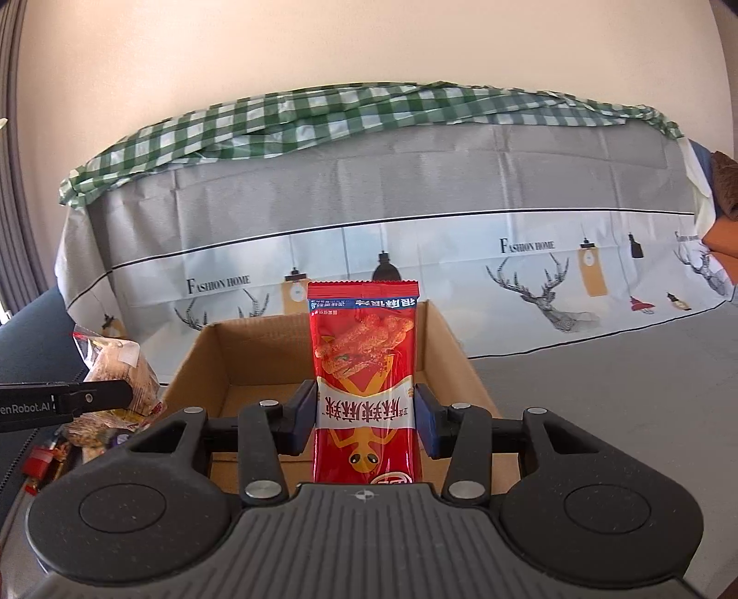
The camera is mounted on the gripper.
From the camera, how far is point x=322, y=269? -> 63.5 cm
Estimate depth: point x=649, y=391. -> 37.0 cm
Point x=412, y=69 — depth? -> 62.6 cm
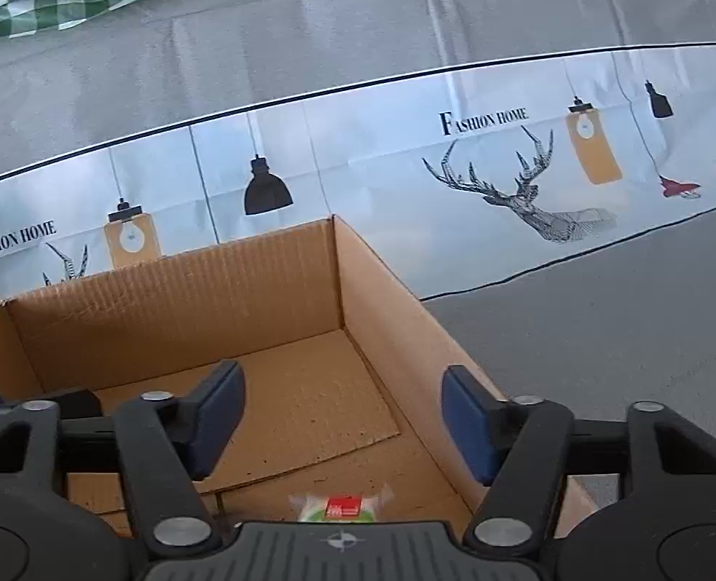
From the camera, how far is point x=695, y=119? -> 74.7 cm
Estimate depth: point x=211, y=113. -> 59.0 cm
Point x=701, y=274 — depth? -> 50.0 cm
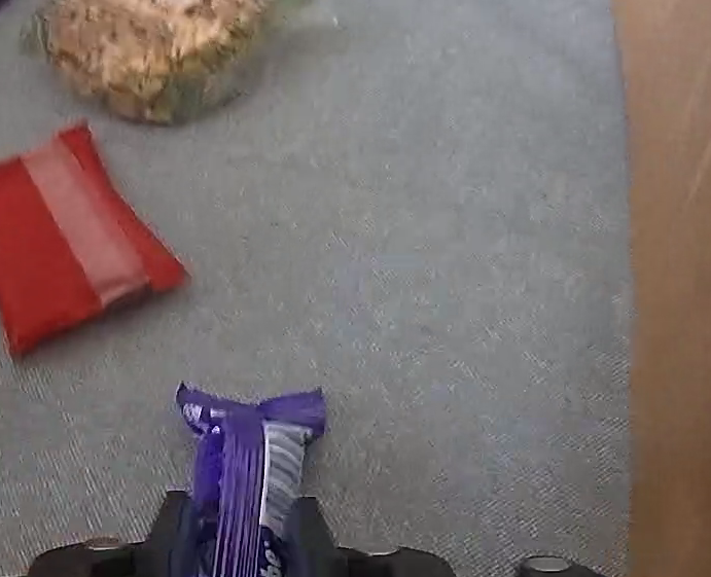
From the camera, how far is point x=466, y=282? -> 22.8 cm
Estimate depth: point x=239, y=47. -> 26.7 cm
Point x=93, y=32 — depth? -> 25.7 cm
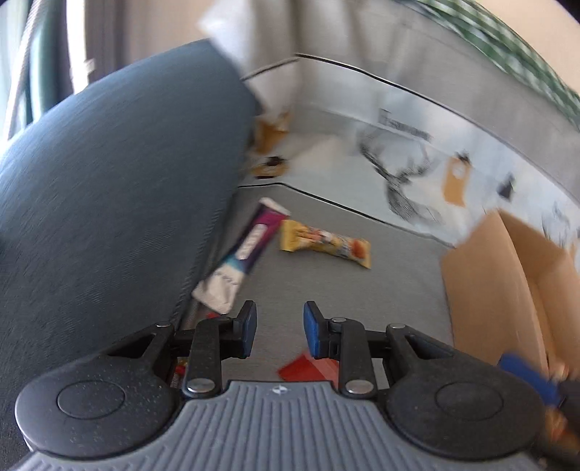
From the camera, how far is point x=484, y=381? -> 4.9 cm
Estimate depth: point x=404, y=347. -> 7.5 cm
Point x=135, y=328 — depth? -> 12.7 cm
